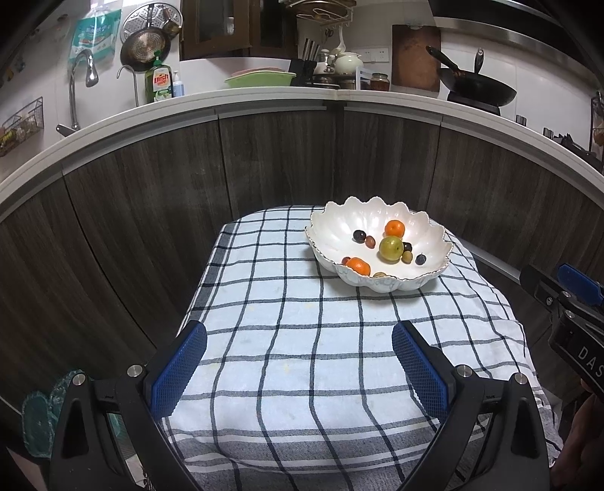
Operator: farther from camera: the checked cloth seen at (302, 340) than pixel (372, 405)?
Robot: yes
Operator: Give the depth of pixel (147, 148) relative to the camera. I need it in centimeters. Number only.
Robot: 38.8
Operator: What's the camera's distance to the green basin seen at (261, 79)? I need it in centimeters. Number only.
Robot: 73.3
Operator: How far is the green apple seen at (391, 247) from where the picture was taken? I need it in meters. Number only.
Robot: 0.405
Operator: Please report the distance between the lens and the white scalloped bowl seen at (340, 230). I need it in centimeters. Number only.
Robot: 50.2
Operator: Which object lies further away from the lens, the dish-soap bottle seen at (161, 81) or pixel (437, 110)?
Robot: dish-soap bottle seen at (161, 81)
